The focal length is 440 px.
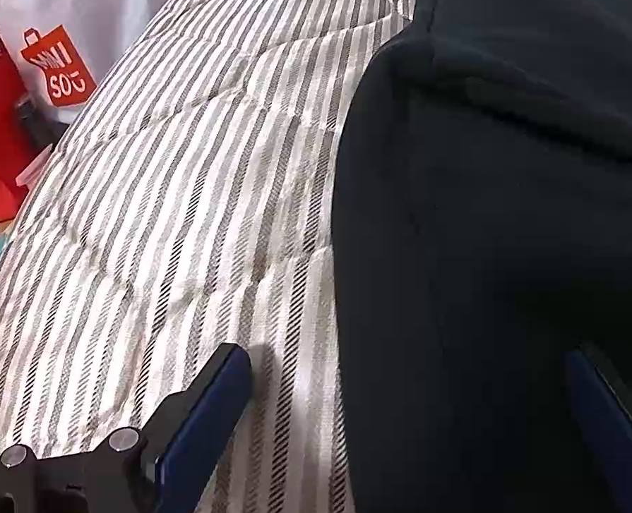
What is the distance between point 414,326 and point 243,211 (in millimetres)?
75

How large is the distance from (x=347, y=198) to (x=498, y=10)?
11.8 centimetres

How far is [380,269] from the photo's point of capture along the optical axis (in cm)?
12.3

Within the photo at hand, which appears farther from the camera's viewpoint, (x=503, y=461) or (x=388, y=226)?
(x=388, y=226)

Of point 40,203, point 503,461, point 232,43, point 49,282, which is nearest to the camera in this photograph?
point 503,461

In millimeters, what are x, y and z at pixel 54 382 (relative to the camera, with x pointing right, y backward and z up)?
(-92, -125, -43)

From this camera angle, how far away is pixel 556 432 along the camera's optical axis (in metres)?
0.094

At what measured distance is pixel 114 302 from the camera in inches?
5.55

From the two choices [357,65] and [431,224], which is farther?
[357,65]

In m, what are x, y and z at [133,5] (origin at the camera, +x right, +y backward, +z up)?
(-0.189, -0.340, 0.232)

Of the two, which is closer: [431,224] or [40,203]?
[431,224]

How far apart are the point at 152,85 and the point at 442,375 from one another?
0.206 m

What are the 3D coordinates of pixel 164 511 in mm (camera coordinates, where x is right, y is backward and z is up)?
(-31, -68, -48)

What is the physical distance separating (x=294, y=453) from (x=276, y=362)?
0.027m

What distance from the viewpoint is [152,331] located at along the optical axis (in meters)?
0.133

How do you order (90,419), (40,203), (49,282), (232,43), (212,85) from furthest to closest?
(232,43)
(212,85)
(40,203)
(49,282)
(90,419)

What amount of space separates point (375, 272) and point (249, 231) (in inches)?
1.94

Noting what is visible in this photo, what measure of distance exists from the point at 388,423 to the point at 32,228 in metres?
0.171

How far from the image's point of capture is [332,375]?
0.117m

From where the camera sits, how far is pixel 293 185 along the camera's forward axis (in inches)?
6.25

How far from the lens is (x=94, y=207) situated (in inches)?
6.57

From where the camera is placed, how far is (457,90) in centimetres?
14.9

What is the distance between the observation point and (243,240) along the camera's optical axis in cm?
14.7
